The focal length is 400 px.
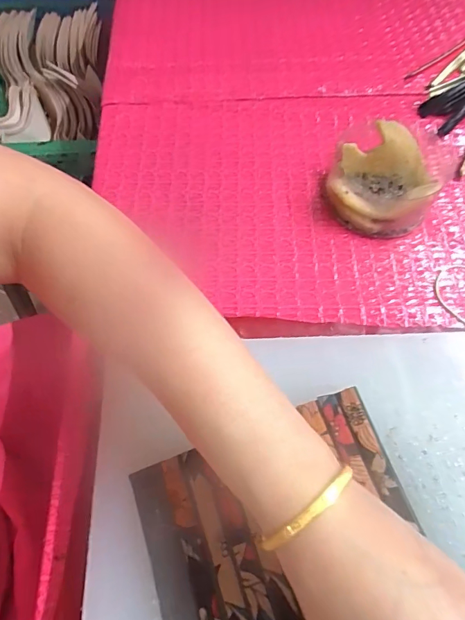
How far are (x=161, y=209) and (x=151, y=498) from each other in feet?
0.814

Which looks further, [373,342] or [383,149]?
[383,149]

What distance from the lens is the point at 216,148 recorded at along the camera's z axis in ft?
1.328

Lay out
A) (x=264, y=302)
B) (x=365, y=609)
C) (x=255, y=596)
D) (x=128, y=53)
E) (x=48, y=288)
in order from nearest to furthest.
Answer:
(x=365, y=609) → (x=48, y=288) → (x=255, y=596) → (x=264, y=302) → (x=128, y=53)

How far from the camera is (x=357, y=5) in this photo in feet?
1.661

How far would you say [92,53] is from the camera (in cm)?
63.4

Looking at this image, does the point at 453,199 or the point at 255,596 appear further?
the point at 453,199

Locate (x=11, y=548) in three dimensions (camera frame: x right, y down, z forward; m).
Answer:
(-0.198, 0.213, 0.355)

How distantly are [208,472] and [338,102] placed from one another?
39.4cm

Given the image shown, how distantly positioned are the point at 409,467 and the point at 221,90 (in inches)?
16.01

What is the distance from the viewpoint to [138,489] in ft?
0.772

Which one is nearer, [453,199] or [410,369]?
[410,369]

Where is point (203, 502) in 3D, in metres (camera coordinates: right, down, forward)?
(-0.017, 0.107, 0.227)

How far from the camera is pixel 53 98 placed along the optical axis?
595mm

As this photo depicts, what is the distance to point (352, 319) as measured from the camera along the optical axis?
1.067 feet

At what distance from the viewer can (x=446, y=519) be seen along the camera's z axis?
234 millimetres

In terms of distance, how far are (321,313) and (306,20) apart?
1.315ft

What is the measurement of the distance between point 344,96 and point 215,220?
0.699ft

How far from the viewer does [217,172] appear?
0.392 m

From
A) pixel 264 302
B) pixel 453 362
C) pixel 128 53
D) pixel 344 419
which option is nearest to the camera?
pixel 344 419

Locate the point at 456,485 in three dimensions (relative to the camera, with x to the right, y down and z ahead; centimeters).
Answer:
(12.8, 10.0, 24.2)

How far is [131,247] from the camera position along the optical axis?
0.207 metres

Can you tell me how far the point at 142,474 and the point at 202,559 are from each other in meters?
0.055
